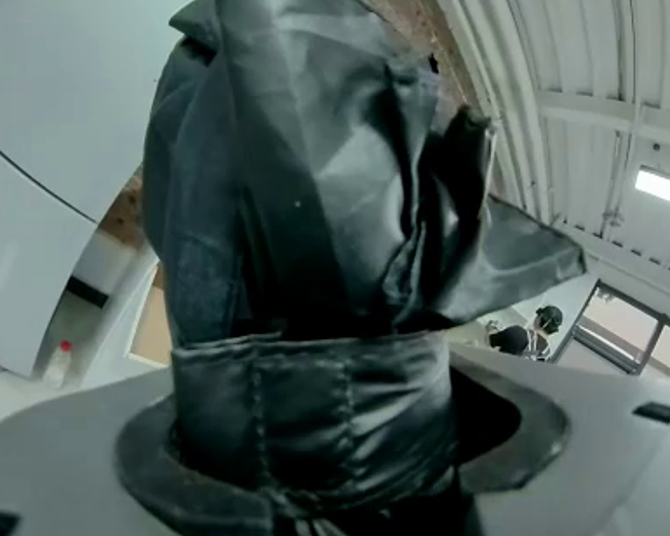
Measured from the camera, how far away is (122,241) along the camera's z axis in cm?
102.6

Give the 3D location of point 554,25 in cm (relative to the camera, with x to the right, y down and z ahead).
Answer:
(139.7, -142.6, 88.0)

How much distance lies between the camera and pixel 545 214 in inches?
88.68

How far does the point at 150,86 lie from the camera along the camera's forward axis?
380mm

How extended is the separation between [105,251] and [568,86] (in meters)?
2.985

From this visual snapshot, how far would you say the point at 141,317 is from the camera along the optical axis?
0.624 m

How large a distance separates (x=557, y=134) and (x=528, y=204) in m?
0.837

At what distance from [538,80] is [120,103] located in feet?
7.974

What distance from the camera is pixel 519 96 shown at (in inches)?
51.38

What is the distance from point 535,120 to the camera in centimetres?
137.9

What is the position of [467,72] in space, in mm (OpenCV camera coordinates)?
(963, -1361, 1411)

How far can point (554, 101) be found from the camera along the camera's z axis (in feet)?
4.343

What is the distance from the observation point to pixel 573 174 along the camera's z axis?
1870mm

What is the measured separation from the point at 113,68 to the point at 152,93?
0.094m

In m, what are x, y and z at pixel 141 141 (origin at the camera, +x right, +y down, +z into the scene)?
(-0.410, -0.244, 0.435)

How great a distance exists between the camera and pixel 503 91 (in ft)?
4.441
